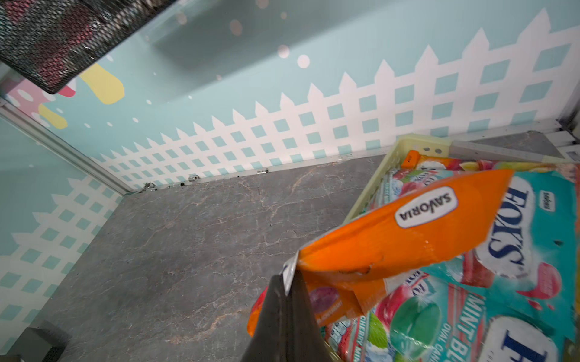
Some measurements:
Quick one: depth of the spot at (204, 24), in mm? 338 mm
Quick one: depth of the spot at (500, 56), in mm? 299 mm
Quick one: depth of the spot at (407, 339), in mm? 178 mm
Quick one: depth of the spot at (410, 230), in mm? 80 mm
